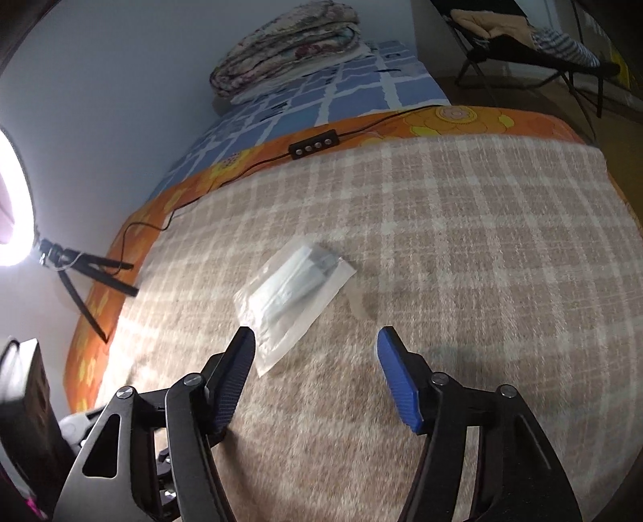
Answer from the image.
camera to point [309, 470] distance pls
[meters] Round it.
I'd say 0.11 m.
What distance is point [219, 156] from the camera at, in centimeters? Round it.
It's about 56 cm away.
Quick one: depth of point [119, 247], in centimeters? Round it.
That's 53 cm.
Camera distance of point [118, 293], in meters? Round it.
Its depth is about 0.36 m.
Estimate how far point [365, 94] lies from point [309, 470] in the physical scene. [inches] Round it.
Close to 23 in.
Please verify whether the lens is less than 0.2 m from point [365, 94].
no
